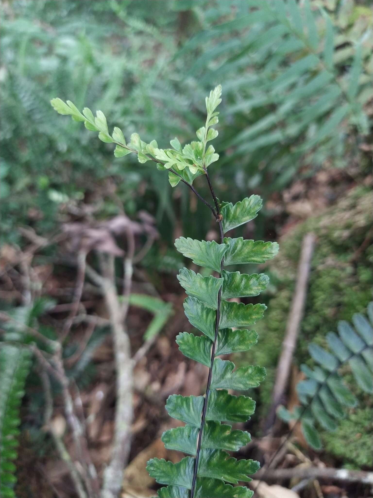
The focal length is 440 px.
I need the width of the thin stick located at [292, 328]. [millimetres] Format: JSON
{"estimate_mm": 13}
